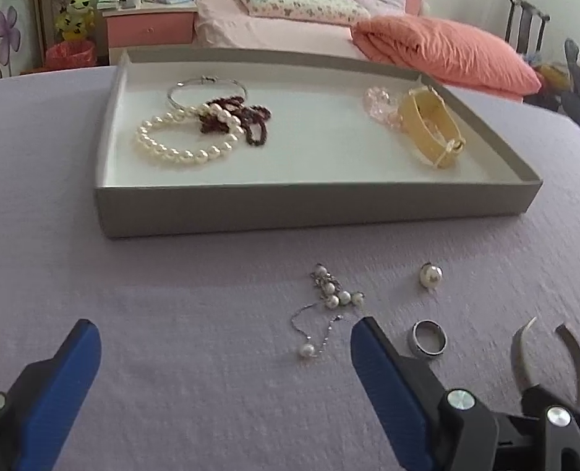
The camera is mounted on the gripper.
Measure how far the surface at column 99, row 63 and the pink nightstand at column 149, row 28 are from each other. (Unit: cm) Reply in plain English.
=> The 3D distance between the surface at column 99, row 63 and the pink nightstand at column 149, row 28 comes to 38.8 centimetres.
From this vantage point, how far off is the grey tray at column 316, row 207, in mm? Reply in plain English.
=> The grey tray at column 316, row 207 lies at roughly 210 millimetres from the camera.
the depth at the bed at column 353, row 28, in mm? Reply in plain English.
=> Seen from the camera, the bed at column 353, row 28 lies at a depth of 1544 millimetres.
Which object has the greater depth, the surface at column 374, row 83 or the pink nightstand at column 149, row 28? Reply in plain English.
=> Between the surface at column 374, row 83 and the pink nightstand at column 149, row 28, the greater distance from the camera belongs to the pink nightstand at column 149, row 28.
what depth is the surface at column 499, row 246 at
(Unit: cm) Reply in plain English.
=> From where the picture was taken, the surface at column 499, row 246 is about 25.4 centimetres away.
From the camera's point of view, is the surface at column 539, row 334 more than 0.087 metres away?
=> Yes
